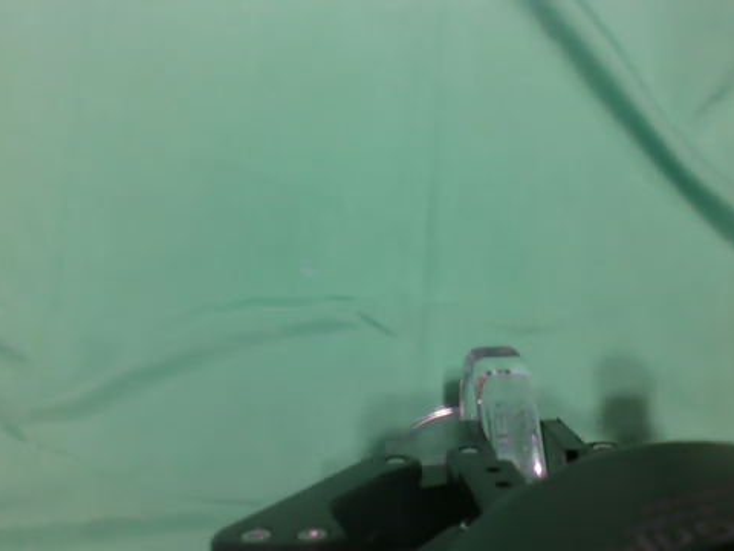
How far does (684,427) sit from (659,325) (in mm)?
54

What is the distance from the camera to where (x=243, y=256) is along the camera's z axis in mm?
347

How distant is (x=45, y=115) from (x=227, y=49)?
0.094 m

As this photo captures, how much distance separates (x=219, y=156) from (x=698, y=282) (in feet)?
0.834

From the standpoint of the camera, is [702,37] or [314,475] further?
[702,37]

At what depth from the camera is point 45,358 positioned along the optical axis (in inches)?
13.34

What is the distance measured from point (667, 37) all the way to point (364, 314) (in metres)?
0.216

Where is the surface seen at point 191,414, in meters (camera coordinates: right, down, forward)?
(-0.085, 0.067, 0.339)

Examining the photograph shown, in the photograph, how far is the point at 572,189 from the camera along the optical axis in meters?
0.356

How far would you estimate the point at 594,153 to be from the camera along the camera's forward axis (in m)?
0.357

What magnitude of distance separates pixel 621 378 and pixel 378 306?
0.130 meters

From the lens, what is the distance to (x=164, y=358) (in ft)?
1.119

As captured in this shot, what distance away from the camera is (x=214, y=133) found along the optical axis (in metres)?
0.351

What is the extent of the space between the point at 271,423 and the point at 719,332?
23.4cm

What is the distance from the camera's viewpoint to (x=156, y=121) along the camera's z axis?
0.350 m

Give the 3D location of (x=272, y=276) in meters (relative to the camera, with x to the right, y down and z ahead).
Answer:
(-0.047, 0.000, 0.347)

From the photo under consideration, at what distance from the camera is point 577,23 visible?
1.176ft

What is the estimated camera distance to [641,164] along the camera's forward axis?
358mm

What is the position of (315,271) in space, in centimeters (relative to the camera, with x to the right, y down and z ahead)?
(-2.6, -0.2, 34.8)
